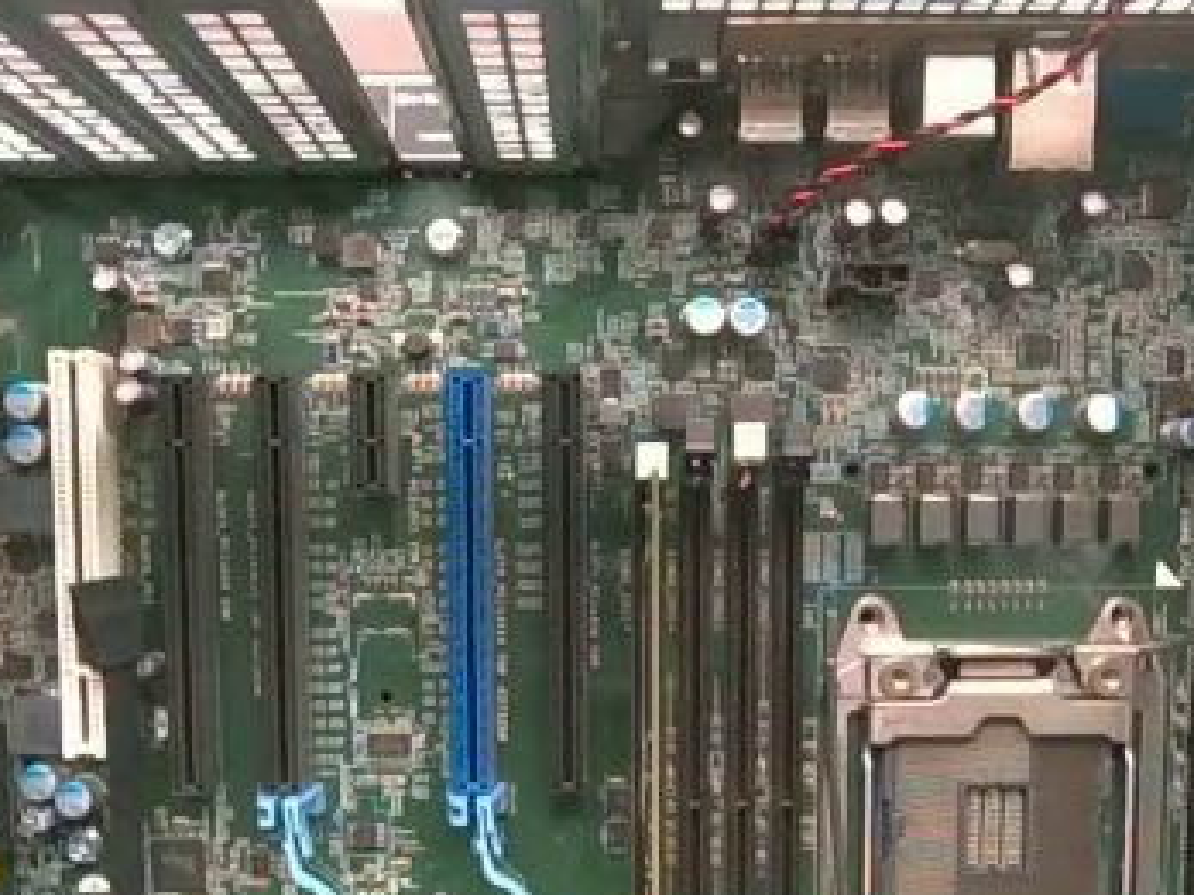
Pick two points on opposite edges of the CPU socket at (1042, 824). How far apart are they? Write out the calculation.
Real size ≈ 7.7 cm
Opposite edges: (824, 822), (1161, 826)
Size in the image = √((1161 − 824)² + (826 − 822)²) = 337 px
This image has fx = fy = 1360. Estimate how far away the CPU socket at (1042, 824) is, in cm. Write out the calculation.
Distance = focal length × real size ÷ size in the image = 1360 × 7.7 ÷ 337 = 31.1 cm
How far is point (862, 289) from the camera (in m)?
0.28
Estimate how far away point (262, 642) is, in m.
0.29
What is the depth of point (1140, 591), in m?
0.30
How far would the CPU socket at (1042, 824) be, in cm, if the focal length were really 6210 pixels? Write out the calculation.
Distance = focal length × real size ÷ size in the image = 6210 × 7.7 ÷ 337 = 141.9 cm
